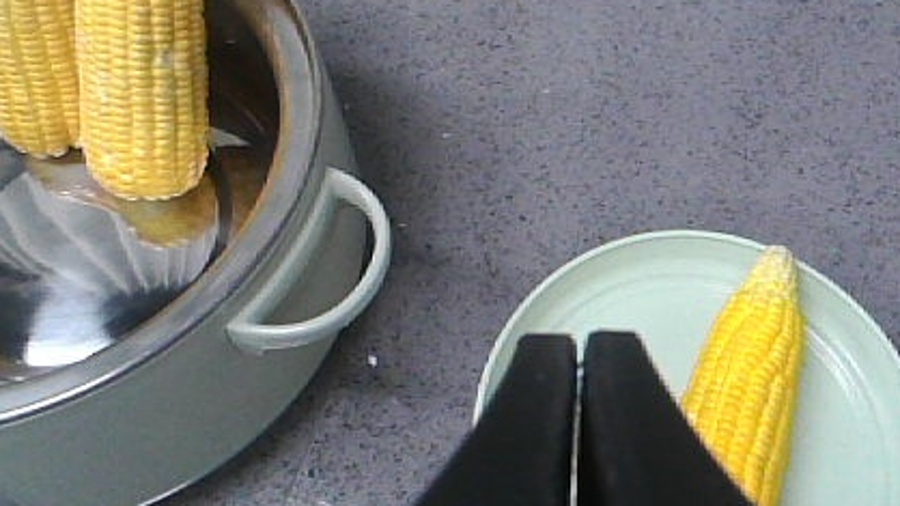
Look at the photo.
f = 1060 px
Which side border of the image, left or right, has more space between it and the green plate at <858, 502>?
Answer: left
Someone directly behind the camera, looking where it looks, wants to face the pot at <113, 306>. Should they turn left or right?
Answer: left
